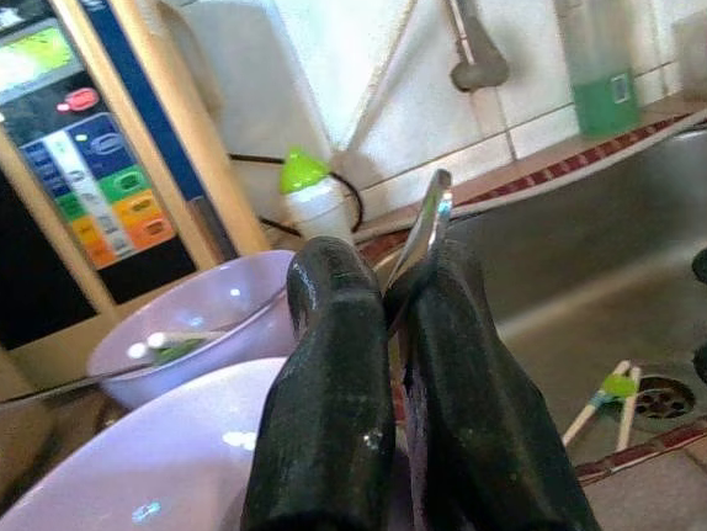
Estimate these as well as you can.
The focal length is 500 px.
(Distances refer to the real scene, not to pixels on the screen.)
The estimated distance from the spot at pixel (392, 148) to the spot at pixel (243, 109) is 16.1 cm.
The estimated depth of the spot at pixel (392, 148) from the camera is 53.7 cm.
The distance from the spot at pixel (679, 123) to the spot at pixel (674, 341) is 20.5 cm.
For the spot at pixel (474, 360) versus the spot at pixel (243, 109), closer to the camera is the spot at pixel (474, 360).
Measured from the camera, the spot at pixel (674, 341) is 43.7 cm away.
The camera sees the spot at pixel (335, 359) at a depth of 6.3 cm.
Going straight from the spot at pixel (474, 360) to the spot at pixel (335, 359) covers 1.8 cm.
